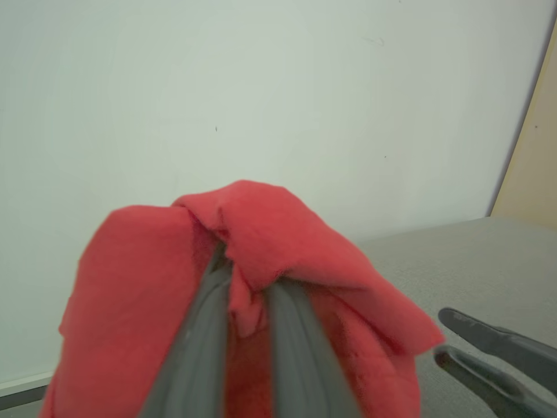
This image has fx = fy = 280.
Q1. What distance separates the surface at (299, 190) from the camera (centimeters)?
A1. about 72.4 centimeters

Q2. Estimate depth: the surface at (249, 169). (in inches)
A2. about 25.4 inches

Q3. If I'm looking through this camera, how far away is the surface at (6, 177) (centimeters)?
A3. about 40.3 centimeters

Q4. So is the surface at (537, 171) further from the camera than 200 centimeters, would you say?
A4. nope

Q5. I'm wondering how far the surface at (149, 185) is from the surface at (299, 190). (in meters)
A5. about 0.359 meters

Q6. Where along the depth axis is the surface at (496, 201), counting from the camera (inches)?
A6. about 49.4 inches

